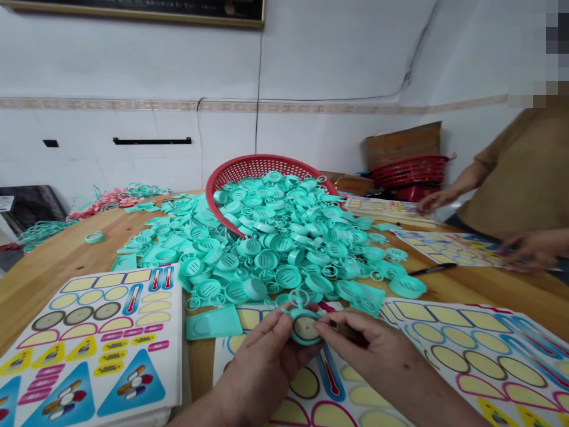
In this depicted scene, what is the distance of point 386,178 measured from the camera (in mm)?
1878

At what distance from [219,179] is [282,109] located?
4.343 ft

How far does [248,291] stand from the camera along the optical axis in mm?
311

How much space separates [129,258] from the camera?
0.376 meters

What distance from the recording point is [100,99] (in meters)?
0.986

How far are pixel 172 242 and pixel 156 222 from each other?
19.1 cm

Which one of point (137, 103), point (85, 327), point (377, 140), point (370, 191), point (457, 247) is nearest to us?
point (85, 327)

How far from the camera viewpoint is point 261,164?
2.081 feet

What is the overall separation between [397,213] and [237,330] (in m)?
0.804

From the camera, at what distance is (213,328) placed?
0.261 metres

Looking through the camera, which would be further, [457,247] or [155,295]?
[457,247]

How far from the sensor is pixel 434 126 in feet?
5.474

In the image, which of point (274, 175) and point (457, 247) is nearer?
point (274, 175)

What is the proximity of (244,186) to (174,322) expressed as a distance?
1.452 feet

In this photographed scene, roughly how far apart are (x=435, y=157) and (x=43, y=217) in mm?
3201

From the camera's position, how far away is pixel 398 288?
43.3 cm

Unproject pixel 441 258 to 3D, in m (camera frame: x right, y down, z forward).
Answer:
(0.389, 0.157, 0.605)

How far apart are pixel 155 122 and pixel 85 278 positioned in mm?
1443

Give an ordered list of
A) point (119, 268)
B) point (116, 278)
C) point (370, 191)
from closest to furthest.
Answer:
point (116, 278) → point (119, 268) → point (370, 191)

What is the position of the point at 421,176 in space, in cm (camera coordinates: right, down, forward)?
(99.5, -37.5, 177.6)

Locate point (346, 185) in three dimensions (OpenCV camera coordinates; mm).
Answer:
(445, -283, 1636)

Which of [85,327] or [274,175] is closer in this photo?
[85,327]

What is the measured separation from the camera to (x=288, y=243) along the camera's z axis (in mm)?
417
